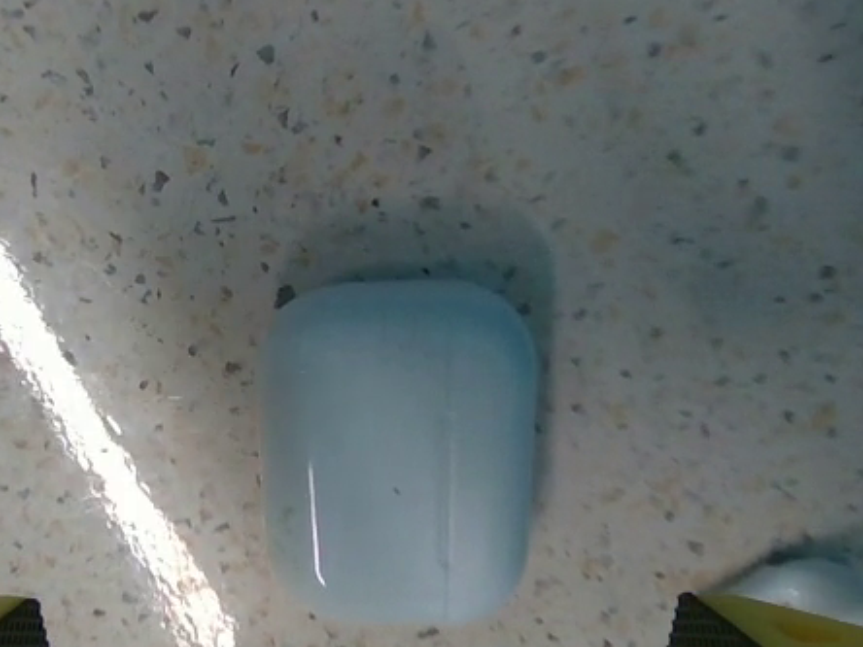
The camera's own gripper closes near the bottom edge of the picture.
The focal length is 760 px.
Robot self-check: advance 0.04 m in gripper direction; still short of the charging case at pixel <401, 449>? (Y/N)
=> N
